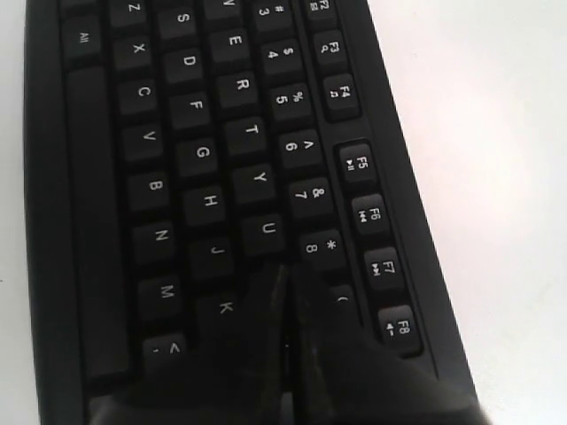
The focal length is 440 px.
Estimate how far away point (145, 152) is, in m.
0.161
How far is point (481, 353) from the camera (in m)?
0.156
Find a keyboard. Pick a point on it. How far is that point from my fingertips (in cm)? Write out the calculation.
Where the fingertips would meet: pixel (288, 317), depth: about 12.0 cm
Keyboard: pixel (177, 158), depth: about 16.0 cm
Forward = object depth - fingertip depth = 16.0 - 12.0 = 4.0 cm
Right of the fingertips: about -4.0 cm
Down from the fingertips: about -4.7 cm
Distance = sqrt(forward^2 + right^2 + down^2) = sqrt(4.0^2 + (-4.0)^2 + (-4.7)^2) = 7.4 cm
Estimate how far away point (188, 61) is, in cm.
17.0
